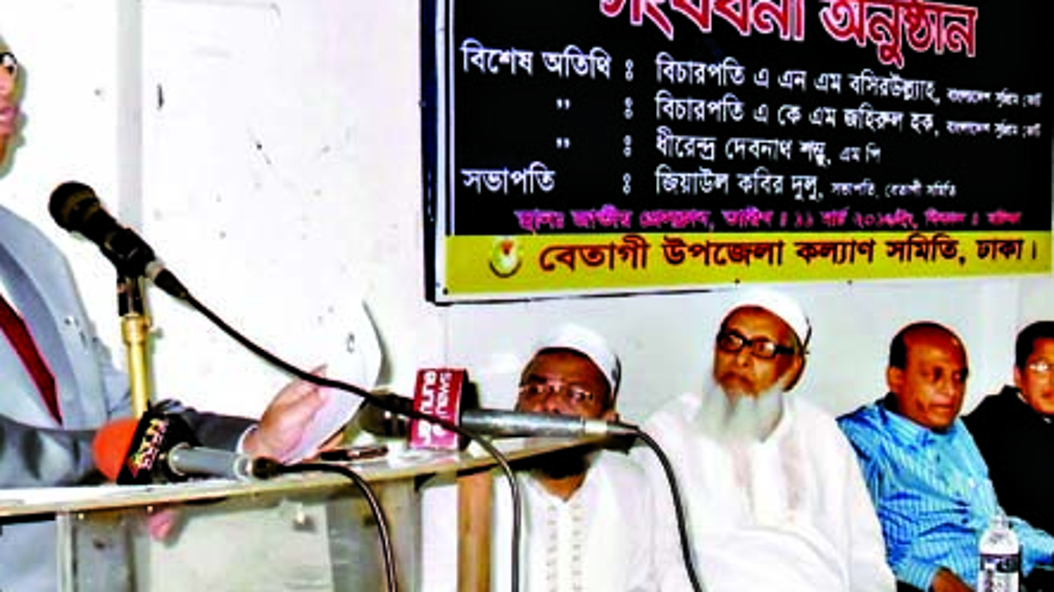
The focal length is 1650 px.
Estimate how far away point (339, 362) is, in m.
2.049
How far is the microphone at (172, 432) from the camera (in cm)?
184.9
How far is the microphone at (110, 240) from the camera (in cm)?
205.7
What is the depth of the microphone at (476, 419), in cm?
200.6
